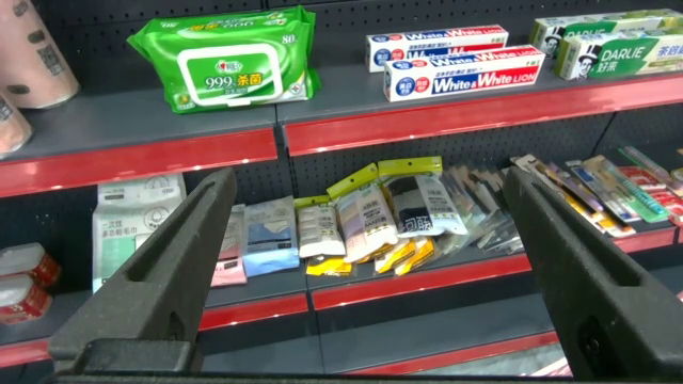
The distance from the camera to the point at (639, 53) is 473 millimetres.
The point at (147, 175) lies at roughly 436 millimetres from the camera.
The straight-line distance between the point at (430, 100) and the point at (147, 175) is 369 millimetres.
